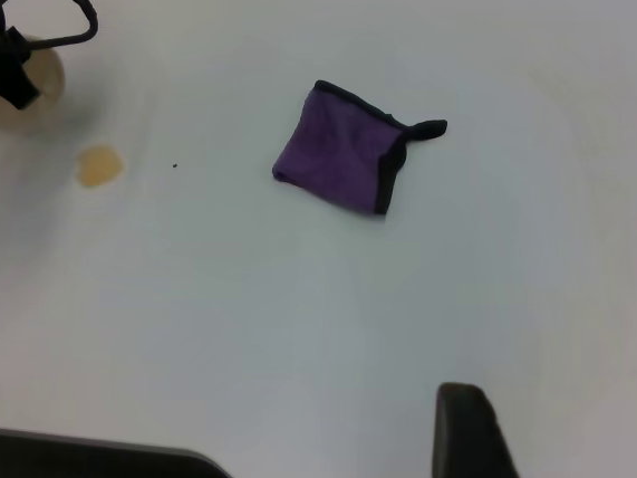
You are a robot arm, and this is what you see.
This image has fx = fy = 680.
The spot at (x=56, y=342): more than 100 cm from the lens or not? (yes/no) no
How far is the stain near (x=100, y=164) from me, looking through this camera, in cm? The camera sees the stain near (x=100, y=164) at a depth of 59.4 cm.
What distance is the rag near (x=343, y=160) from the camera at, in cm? The distance from the camera to the rag near (x=343, y=160) is 59.5 cm.
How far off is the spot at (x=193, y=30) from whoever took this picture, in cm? In this image, the depth of the spot at (x=193, y=30) is roughly 68.2 cm.
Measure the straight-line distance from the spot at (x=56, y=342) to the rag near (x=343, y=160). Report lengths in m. The straight-line distance between the spot at (x=56, y=342) and the rag near (x=343, y=160) is 0.276 m.
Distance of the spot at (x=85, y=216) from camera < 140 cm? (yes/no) yes
